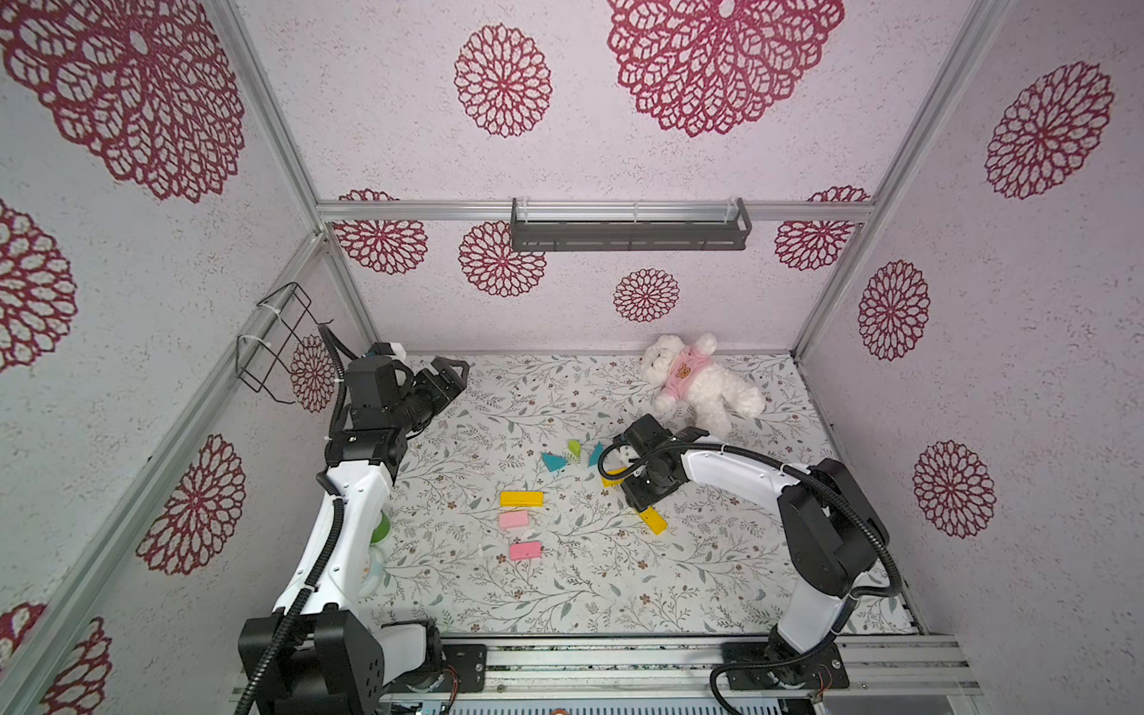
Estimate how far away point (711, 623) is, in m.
0.804
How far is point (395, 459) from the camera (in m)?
0.565
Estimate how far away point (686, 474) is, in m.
0.666
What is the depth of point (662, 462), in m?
0.686
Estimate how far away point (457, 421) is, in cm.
109.4
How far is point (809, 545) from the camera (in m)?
0.492
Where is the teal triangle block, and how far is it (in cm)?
(555, 463), 102.2 cm
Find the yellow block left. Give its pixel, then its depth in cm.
(510, 499), 95.5 cm
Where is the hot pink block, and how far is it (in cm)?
(533, 551), 88.0 cm
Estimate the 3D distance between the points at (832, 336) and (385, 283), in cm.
115.0
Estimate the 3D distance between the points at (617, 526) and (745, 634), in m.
0.296
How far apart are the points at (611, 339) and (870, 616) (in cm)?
83.7
